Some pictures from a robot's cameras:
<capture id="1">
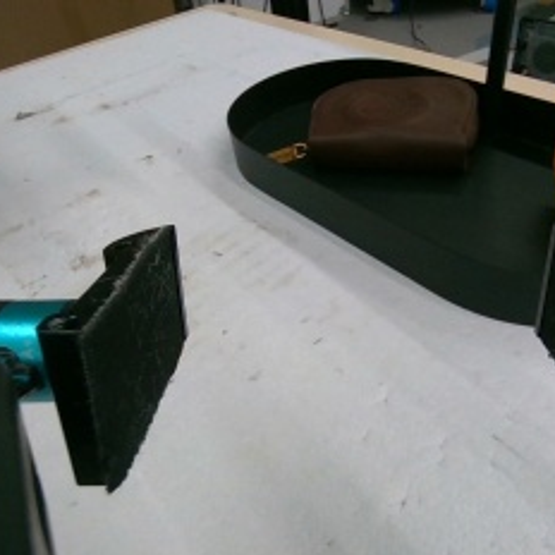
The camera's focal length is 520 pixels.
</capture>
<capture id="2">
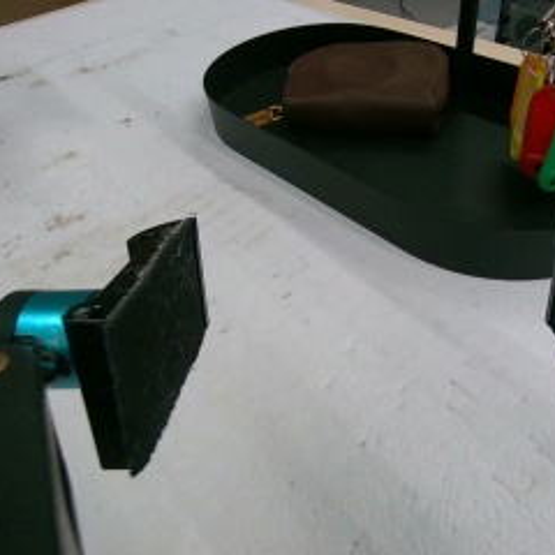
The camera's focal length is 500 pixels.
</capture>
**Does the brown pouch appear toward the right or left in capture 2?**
right

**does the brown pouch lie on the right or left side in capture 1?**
right

